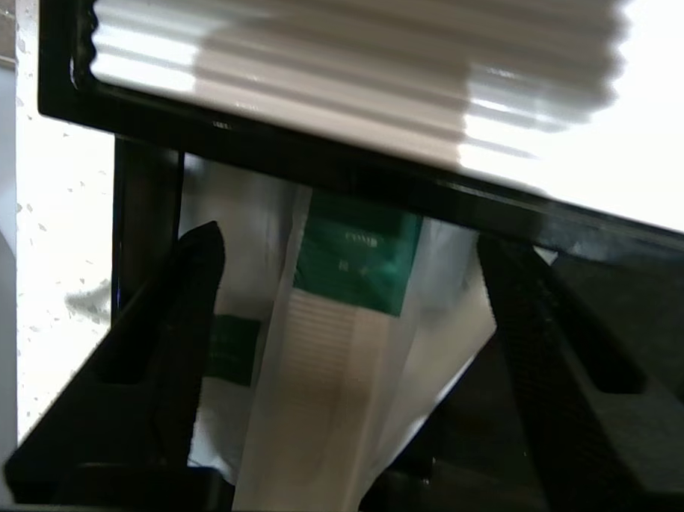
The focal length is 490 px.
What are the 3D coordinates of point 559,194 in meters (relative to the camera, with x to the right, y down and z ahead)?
(0.039, -0.011, 0.089)

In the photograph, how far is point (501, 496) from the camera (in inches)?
7.33

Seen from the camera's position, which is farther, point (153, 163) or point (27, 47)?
point (27, 47)

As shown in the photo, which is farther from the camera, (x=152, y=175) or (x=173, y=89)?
(x=152, y=175)

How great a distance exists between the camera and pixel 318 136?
9.0cm

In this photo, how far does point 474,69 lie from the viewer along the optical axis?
3.33 inches

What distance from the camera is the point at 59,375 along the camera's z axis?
0.648 feet

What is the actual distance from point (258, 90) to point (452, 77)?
0.03m

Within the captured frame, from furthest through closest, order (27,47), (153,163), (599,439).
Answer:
(27,47) > (153,163) > (599,439)

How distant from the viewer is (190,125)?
0.294ft

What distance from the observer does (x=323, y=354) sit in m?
0.13

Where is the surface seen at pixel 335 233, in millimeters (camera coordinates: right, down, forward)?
(-2, -5, 116)

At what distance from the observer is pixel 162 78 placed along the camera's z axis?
0.09m

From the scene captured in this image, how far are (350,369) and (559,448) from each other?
55mm

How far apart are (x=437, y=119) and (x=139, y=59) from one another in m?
0.06

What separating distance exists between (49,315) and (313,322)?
0.13 m

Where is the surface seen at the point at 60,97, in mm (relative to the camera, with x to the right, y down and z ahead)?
(-54, -30, 89)

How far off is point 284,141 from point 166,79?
25 mm

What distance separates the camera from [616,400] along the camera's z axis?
3.13 inches

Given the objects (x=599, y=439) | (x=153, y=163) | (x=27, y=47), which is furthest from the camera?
(x=27, y=47)

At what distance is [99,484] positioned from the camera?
0.06m

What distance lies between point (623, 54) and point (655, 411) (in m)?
0.06

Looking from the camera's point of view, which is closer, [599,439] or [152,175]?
[599,439]
